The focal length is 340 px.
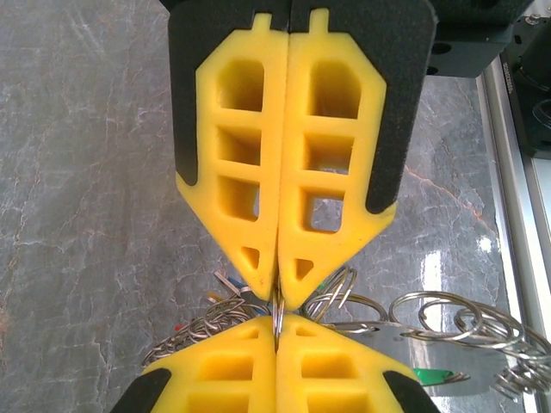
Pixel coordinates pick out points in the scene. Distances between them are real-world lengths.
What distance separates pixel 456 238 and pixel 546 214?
0.267 ft

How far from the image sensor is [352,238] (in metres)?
0.073

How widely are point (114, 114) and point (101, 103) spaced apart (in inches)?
0.89

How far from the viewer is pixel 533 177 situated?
0.292 meters

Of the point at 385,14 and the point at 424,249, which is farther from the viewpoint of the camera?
the point at 424,249

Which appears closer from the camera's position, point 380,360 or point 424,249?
point 380,360

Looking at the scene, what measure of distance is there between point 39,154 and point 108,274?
151 mm

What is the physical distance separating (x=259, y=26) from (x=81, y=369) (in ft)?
0.825

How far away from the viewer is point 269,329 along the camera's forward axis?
8.1 centimetres

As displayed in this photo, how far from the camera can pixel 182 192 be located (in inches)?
3.18

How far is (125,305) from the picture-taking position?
24.7cm

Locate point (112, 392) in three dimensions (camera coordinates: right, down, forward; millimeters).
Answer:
(-104, 121, 220)

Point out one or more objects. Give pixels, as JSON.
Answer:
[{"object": "green key", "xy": [434, 375]}, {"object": "keyring", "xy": [276, 315]}]

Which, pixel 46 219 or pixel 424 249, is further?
pixel 46 219

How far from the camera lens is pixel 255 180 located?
2.92 inches

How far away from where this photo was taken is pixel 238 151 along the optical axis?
81mm

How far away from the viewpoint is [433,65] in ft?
0.355

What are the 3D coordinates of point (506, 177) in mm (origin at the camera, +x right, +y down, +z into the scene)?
(205, -26, 292)
